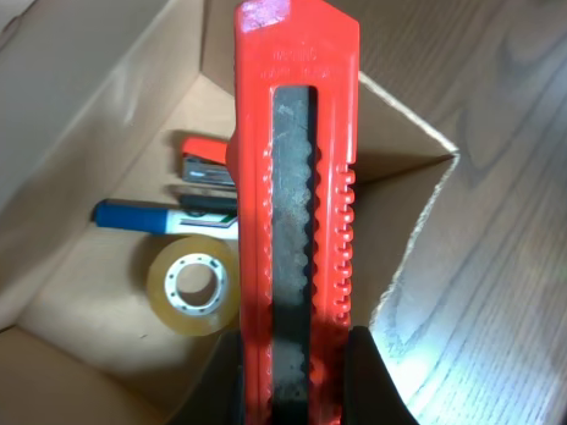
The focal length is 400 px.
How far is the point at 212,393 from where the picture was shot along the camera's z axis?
65 mm

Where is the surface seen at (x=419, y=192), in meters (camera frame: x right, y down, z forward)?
(0.065, -0.010, 0.189)

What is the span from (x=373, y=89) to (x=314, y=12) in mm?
108

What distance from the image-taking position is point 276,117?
0.239ft

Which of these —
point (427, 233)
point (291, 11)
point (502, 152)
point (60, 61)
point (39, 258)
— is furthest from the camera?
point (502, 152)

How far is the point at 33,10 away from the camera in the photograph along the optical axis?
218mm

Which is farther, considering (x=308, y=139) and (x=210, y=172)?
(x=210, y=172)

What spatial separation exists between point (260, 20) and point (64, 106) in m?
0.109

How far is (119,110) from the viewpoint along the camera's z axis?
16.8 cm

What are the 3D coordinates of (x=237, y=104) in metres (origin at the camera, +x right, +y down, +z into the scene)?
(-0.008, -0.020, 0.072)

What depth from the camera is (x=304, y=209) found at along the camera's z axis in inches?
2.99

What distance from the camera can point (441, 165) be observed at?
186mm

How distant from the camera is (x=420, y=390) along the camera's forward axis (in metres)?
0.277

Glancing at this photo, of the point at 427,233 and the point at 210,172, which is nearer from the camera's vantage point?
the point at 210,172

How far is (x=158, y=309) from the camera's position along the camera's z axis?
8.73 inches

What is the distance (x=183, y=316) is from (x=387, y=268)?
118 mm

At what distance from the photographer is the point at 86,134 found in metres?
0.153

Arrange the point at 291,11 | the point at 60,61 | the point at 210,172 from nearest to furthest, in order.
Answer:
the point at 291,11 → the point at 60,61 → the point at 210,172

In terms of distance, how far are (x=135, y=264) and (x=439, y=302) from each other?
0.210 meters

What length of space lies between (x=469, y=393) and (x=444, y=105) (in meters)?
0.214

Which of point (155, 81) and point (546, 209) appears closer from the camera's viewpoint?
point (155, 81)

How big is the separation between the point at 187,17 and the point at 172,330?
6.69 inches

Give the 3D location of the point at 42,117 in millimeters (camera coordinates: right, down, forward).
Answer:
(-92, -36, 150)
